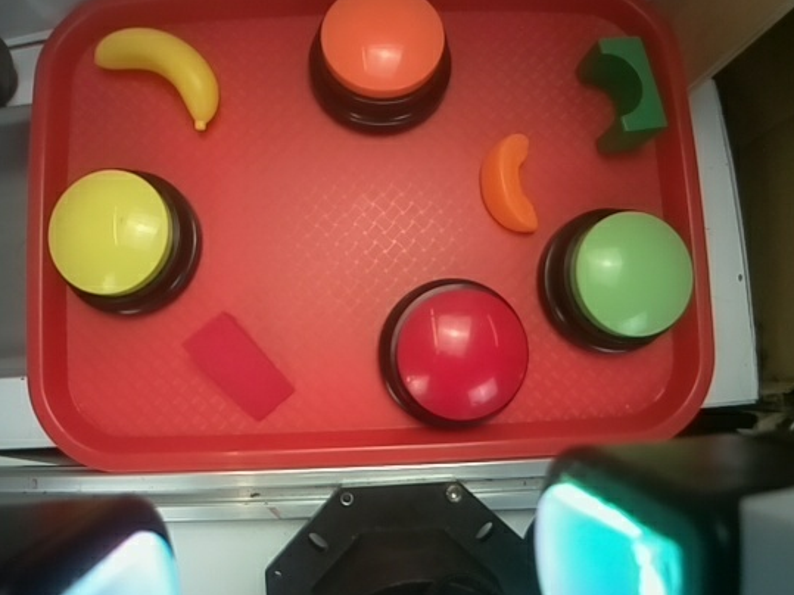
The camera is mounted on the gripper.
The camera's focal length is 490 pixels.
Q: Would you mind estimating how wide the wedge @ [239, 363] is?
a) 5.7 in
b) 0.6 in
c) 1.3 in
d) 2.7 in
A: c
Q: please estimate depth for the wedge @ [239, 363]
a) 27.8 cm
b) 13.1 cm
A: a
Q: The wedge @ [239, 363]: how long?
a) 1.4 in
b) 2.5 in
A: b
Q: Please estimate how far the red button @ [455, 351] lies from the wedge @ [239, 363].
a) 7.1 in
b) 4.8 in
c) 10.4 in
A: b
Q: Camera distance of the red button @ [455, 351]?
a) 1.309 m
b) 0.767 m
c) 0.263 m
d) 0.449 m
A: c
